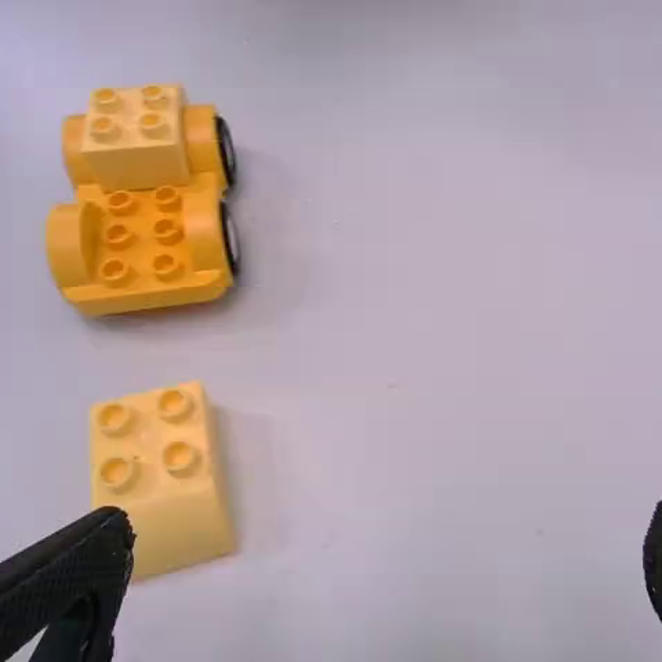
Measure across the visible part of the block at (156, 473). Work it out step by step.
Real size ≈ 5.1 cm
Opposite edges: (140, 393), (175, 570)
Size in the image = √((175 − 140)² + (570 − 393)²) = 180 px
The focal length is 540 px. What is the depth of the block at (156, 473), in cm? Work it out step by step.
Depth = focal length × real size ÷ size in the image = 540 × 5.1 ÷ 180 = 15.3 cm
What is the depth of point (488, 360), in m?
0.193
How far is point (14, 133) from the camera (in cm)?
24.2
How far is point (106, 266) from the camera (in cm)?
17.8
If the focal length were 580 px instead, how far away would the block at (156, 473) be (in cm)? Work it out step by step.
Depth = focal length × real size ÷ size in the image = 580 × 5.1 ÷ 180 = 16.4 cm
